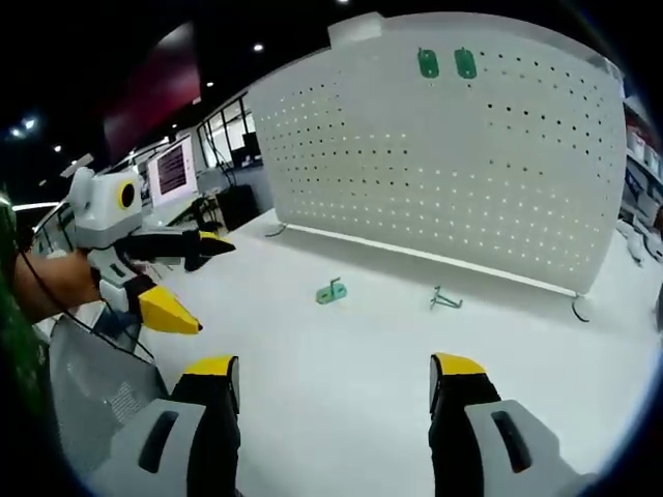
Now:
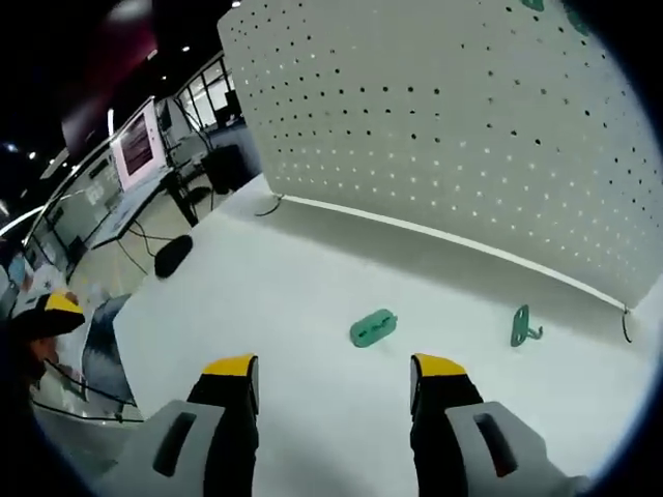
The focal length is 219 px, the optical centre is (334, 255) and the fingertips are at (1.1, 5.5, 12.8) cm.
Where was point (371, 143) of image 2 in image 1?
[361, 187]
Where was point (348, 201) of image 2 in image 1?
[339, 229]
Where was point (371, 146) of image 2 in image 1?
[361, 189]
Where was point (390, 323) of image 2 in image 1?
[344, 290]
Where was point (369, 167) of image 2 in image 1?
[358, 203]
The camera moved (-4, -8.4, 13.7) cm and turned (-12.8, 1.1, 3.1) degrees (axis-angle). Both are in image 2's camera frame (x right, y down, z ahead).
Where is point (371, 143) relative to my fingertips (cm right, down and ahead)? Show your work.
Same point in image 1: (361, 187)
Lens distortion: too large to triangulate
Estimated depth ≈ 22.3 cm
Right of the camera ≈ 4.1 cm
Down from the camera ≈ -12.8 cm
From the fingertips = (right, down, depth) − fingertips = (4.1, -12.8, 22.3) − (1.1, 5.5, 12.8) = (3.0, -18.3, 9.5) cm
Between the fingers? no
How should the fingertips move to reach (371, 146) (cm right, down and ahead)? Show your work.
Same point in image 1: (361, 189)
Lens distortion: too large to triangulate
Estimated depth ≈ 22.5 cm
Right of the camera ≈ 4.2 cm
Down from the camera ≈ -12.5 cm
From the fingertips = (right, down, depth) − fingertips = (4.2, -12.5, 22.5) − (1.1, 5.5, 12.8) = (3.1, -18.0, 9.7) cm
Between the fingers? no
